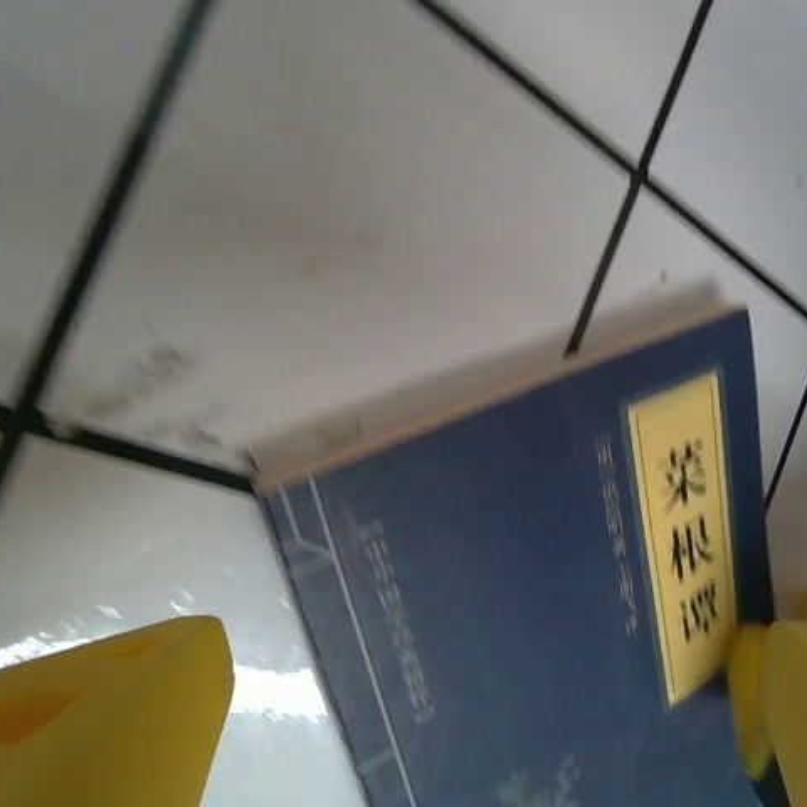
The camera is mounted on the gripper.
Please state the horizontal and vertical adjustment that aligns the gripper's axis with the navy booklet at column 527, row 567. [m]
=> right 0.007 m, down 0.030 m
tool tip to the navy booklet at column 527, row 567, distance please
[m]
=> 0.062 m
